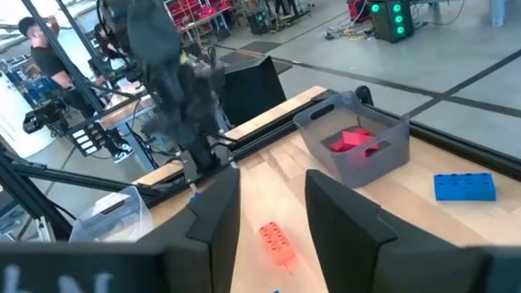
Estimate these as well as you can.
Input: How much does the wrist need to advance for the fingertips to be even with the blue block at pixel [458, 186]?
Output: Estimated 24.8 centimeters.
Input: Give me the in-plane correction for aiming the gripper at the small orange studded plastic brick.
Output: Just 3.4 centimeters right and 24.1 centimeters down.
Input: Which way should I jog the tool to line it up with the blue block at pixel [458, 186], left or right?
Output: Should be right.
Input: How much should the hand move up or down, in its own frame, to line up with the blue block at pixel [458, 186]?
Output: The gripper should go 14.4 centimeters down.
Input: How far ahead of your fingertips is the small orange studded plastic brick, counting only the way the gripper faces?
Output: Approx. 26.0 centimeters.
